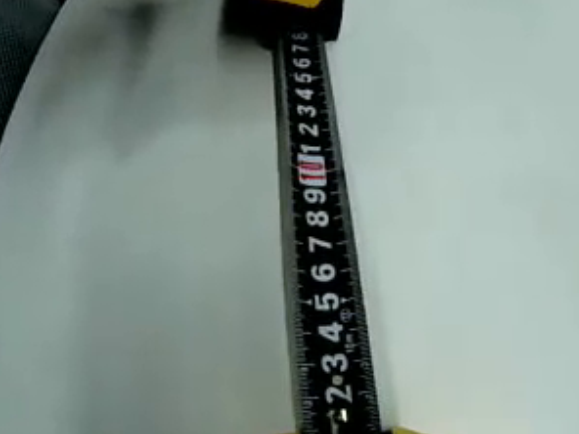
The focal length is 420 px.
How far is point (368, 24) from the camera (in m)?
0.195
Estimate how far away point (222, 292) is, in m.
0.146
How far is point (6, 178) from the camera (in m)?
0.177
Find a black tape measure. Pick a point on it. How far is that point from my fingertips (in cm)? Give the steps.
Where the fingertips would meet: at (358, 416), depth ≈ 12.5 cm
Black tape measure: at (339, 419), depth ≈ 10.7 cm
Ahead = object depth - fingertip depth = 10.7 - 12.5 = -1.8 cm
Right of the fingertips ≈ -0.6 cm
Down from the fingertips ≈ -0.8 cm
Distance = √(ahead² + right² + down²) = √((-1.8)² + (-0.6)² + (-0.8)²) = 2.1 cm
